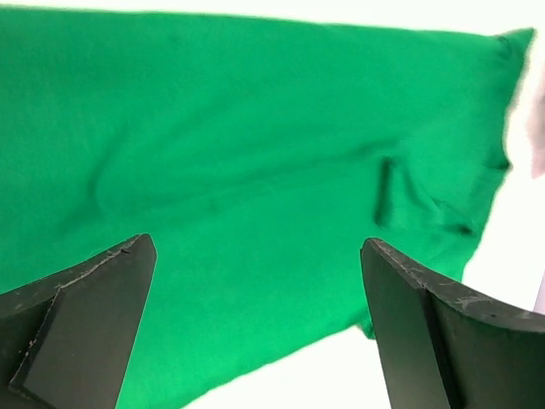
Which one is less deep in the scene, pixel 315,87 or pixel 78,1?

pixel 78,1

Which is further into the scene, pixel 387,195 or pixel 207,318?

pixel 387,195

Given pixel 535,19 and pixel 426,40, return the one closer to the camera.

pixel 426,40

What is the Euclidean distance between pixel 387,195 and pixel 426,40?

15.2 centimetres

Find the depth of pixel 314,217.

35.1 centimetres

Pixel 535,19 is how far from pixel 78,1?

51.5 centimetres

